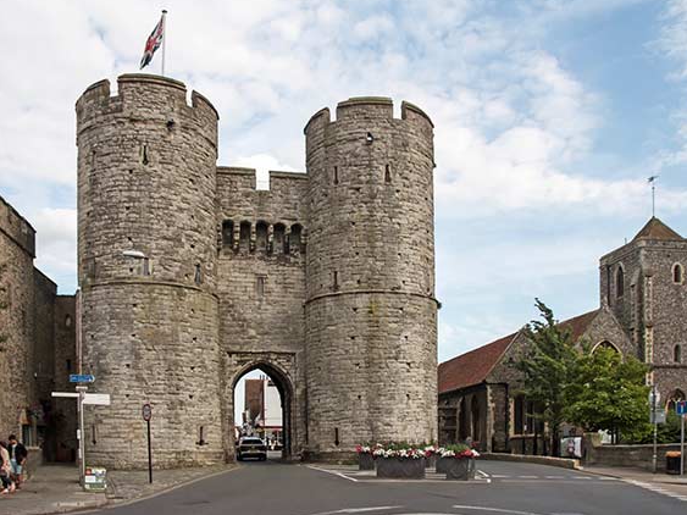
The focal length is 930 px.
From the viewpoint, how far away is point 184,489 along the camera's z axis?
23166 millimetres

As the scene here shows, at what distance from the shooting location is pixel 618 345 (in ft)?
188

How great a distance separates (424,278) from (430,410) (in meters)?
5.41

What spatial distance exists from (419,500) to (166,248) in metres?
19.3

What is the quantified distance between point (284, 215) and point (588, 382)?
1538 cm

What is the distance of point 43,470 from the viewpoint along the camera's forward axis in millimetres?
31349

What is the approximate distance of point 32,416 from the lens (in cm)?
3540

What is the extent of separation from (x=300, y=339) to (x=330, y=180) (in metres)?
7.06

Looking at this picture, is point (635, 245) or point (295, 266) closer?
point (295, 266)

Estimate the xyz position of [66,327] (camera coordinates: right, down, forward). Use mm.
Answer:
(-12161, 3081, 40862)

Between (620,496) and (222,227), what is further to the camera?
(222,227)

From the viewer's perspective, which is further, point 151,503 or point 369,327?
point 369,327

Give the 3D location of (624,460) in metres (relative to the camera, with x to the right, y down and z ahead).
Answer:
(10.29, 7.45, 33.98)

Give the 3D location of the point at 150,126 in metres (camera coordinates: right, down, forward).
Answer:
(-7.25, -4.93, 35.02)

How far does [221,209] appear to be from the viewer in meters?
39.5

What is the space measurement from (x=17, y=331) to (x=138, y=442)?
5.84 m

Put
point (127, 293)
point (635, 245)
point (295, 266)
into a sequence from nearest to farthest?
point (127, 293) < point (295, 266) < point (635, 245)

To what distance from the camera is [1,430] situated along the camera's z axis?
29.3m

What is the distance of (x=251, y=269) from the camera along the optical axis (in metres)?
40.1

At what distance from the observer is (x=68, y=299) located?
1631 inches

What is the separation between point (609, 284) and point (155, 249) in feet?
143

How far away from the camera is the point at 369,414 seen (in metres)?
36.5

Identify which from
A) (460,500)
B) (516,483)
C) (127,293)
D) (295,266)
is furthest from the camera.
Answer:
(295,266)
